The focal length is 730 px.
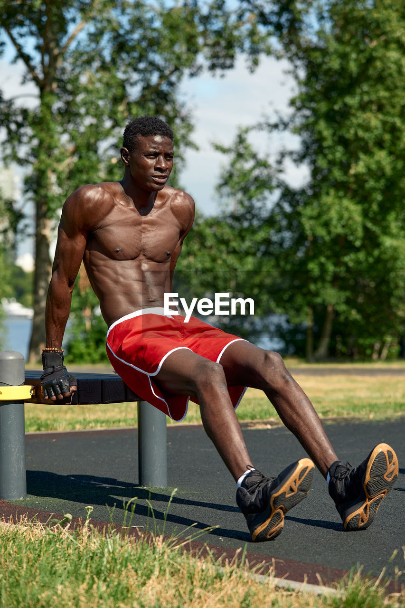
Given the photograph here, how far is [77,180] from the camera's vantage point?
660 inches

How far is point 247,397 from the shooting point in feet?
34.8

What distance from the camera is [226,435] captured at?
296 centimetres

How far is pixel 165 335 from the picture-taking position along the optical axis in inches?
140

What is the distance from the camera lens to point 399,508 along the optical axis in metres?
3.72

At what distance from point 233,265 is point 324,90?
220 inches

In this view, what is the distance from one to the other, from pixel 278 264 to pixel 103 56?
7.30m

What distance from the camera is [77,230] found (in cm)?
382

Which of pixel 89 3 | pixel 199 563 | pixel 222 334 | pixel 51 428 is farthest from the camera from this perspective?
pixel 89 3

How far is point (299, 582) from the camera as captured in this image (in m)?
2.41

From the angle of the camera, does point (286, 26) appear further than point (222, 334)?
Yes

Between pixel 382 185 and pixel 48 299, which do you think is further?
pixel 382 185

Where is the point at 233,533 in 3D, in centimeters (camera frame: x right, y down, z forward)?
(13, 100, 319)

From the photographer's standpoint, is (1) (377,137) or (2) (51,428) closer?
(2) (51,428)

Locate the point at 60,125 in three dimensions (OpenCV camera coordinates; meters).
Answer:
(-3.35, -4.21, 17.28)

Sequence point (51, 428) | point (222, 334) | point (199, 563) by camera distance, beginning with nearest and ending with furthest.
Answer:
1. point (199, 563)
2. point (222, 334)
3. point (51, 428)

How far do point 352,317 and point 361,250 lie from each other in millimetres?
1890

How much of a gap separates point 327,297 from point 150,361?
16.5 m

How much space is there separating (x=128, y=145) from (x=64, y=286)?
0.81 m

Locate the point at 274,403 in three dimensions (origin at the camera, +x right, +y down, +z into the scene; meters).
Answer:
(0.32, 0.44, 3.23)

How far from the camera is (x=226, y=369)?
3.41 metres

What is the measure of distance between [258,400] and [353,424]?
285 centimetres

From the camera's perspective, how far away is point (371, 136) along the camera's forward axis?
19125 mm
